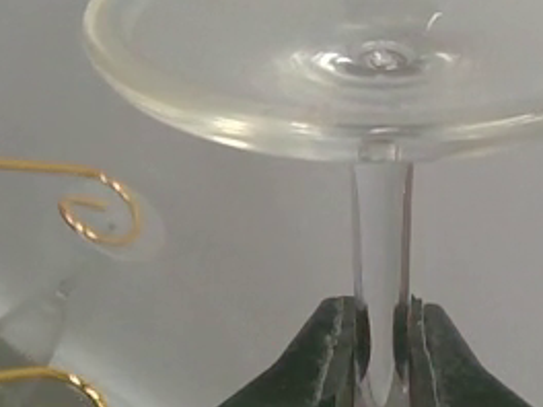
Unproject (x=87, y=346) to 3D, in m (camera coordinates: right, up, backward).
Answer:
(-0.162, -0.129, -0.752)

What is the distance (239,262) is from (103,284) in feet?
0.417

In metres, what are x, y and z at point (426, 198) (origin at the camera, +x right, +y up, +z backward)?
(0.115, 0.004, -0.589)

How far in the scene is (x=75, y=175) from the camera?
2.180 feet

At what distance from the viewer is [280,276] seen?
66.2 cm

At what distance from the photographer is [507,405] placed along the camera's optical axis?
0.291 ft

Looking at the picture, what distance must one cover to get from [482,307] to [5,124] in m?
0.397

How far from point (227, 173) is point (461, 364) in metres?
0.531

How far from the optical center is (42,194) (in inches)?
26.87

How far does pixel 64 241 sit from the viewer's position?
0.701m

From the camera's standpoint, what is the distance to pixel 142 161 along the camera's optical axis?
25.35 inches

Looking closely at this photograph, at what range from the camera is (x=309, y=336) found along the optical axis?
0.120 meters

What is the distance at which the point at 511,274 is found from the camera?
601 mm

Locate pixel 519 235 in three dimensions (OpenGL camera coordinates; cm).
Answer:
(18.5, -2.4, -58.4)

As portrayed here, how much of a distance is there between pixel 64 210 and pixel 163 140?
6.81 inches

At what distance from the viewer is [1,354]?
72.1 centimetres
